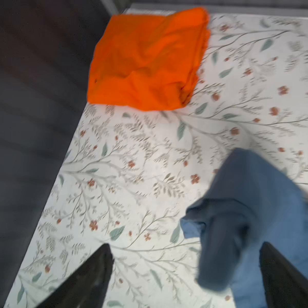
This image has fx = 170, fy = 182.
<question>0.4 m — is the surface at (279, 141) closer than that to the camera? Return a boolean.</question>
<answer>True</answer>
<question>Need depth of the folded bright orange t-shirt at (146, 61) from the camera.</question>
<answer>0.358 m</answer>
